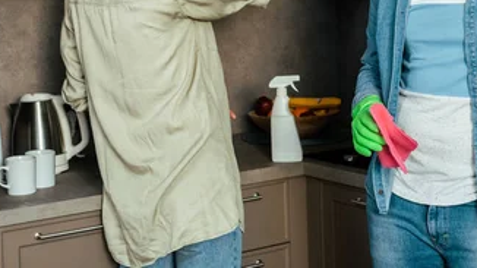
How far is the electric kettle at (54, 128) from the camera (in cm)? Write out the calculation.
Edge pixels: (56, 95), (56, 173)
Actual size ≈ 21.9 cm
Size in the image = 173 - 95 = 78 px
Focal length ≈ 1210 px
Distance = focal length · actual size / size in the image = 1210 · 21.9 / 78 = 339.7 cm
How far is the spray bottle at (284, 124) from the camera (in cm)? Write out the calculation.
Edge pixels: (284, 75), (287, 162)
Actual size ≈ 25.8 cm
Size in the image = √((287 - 284)² + (162 - 75)²) = 87 px
Distance = focal length · actual size / size in the image = 1210 · 25.8 / 87 = 358.8 cm
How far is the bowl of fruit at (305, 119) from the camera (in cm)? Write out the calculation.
Edge pixels: (246, 113), (336, 114)
Actual size ≈ 28.7 cm
Size in the image = √((336 - 246)² + (114 - 113)²) = 90 px
Distance = focal length · actual size / size in the image = 1210 · 28.7 / 90 = 385.9 cm
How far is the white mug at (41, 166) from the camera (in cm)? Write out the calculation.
Edge pixels: (41, 149), (41, 189)
Actual size ≈ 10.6 cm
Size in the image = 189 - 149 = 40 px
Distance = focal length · actual size / size in the image = 1210 · 10.6 / 40 = 320.6 cm
